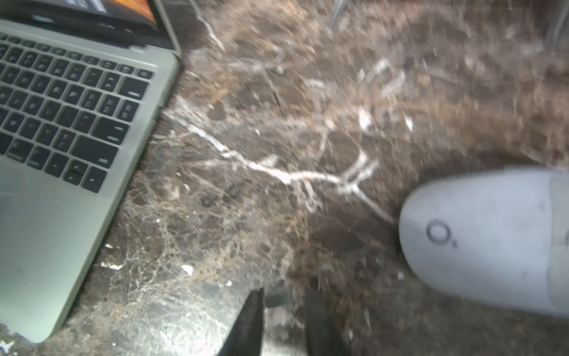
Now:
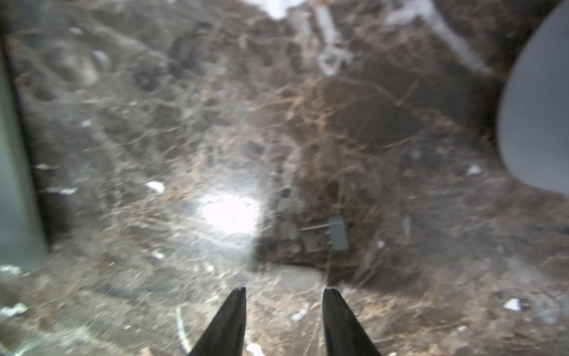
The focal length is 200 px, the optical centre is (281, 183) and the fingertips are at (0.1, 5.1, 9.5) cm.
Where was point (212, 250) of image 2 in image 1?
[213, 332]
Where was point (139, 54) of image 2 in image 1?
[208, 188]
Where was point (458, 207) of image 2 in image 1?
[398, 304]
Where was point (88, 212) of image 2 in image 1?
[122, 286]
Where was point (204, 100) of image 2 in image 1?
[238, 215]
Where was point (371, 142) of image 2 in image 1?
[336, 251]
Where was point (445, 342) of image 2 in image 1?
out of view
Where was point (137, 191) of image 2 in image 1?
[171, 271]
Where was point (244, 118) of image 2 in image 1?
[260, 229]
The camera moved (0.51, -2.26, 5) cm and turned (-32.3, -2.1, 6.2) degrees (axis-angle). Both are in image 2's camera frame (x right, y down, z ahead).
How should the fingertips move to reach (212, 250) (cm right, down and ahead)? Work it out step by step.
Same point in image 1: (213, 332)
Lens distortion: small, but non-square pixels can throw off triangulation
Estimated depth ≈ 10.7 cm
Right of the camera ≈ -3.7 cm
Down from the camera ≈ 3.3 cm
From the fingertips = (right, down, depth) - fingertips = (-3.7, 3.3, 10.7) - (0.1, 5.1, 9.5) = (-3.8, -1.8, 1.2) cm
Between the fingers? no
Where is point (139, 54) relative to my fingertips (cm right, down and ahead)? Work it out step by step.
Same point in image 1: (208, 188)
Lens distortion: small
With the camera's turn undone = (208, 188) rotated by (32.3, 2.1, -6.2) degrees = (200, 74)
Disparity in x = 200 - 139 = 61 px
Pixels from centre = 200 - 281 = -81 px
Depth = (focal length * move right - pixels from centre * move ahead) / disparity = (200 * 0.51 - (-81) * 5) / 61 = (102 - (-405)) / 61 = 507 / 61 = 8.3 cm
Right of the camera ≈ -5.9 cm
Down from the camera ≈ -5.0 cm
From the fingertips = (right, down, depth) - fingertips = (-5.9, -5.0, 8.3) - (0.1, 5.1, 9.5) = (-6.0, -10.1, -1.2) cm
Between the fingers? no
